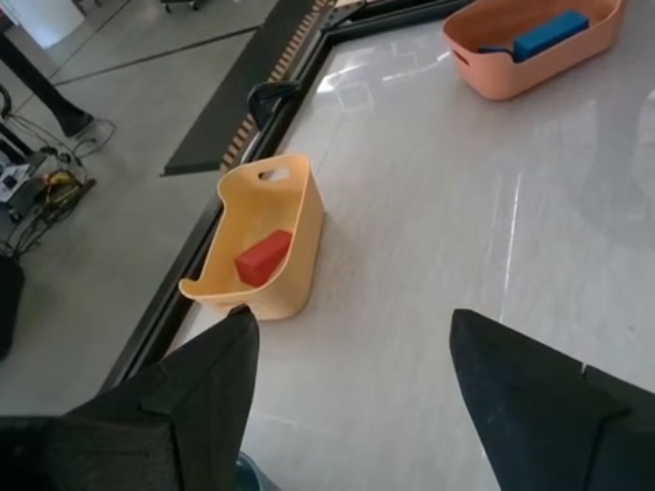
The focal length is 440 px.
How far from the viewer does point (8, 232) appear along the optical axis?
106.96 inches

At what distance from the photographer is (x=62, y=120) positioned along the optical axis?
3.27m

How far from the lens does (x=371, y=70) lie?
587 millimetres

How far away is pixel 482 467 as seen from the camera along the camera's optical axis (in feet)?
0.83

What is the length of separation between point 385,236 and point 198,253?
20.3 cm

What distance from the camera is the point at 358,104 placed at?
551 millimetres

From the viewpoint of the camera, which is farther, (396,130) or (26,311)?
(26,311)

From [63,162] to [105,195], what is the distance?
691mm

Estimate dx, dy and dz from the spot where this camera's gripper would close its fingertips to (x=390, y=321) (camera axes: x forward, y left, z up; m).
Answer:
(0.228, -0.041, -0.037)

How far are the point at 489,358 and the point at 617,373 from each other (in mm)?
225

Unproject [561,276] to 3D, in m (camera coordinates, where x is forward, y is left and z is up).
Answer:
(0.312, -0.164, -0.022)

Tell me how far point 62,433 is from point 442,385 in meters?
0.28

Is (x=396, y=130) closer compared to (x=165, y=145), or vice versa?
(x=396, y=130)

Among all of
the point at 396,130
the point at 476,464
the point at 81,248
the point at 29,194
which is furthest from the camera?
the point at 29,194

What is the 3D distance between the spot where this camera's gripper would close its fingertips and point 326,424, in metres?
0.22

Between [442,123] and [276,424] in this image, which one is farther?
[442,123]

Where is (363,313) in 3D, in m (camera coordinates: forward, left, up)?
(0.352, -0.029, -0.054)

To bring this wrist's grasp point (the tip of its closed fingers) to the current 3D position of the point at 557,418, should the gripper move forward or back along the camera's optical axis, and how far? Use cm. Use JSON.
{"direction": "back", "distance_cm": 4.2}

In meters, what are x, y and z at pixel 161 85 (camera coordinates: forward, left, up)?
(3.261, 1.237, 1.196)

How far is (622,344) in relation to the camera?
0.876ft

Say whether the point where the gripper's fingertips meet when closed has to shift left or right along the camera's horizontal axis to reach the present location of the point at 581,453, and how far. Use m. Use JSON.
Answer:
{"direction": "right", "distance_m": 0.029}

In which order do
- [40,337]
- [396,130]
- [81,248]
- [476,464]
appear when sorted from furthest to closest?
1. [81,248]
2. [40,337]
3. [396,130]
4. [476,464]

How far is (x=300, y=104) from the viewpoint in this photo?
0.61 metres

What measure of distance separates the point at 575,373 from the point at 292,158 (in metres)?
0.38

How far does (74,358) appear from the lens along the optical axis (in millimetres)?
1808

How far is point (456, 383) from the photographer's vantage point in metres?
0.29

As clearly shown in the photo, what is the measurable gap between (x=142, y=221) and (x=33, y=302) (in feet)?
2.25
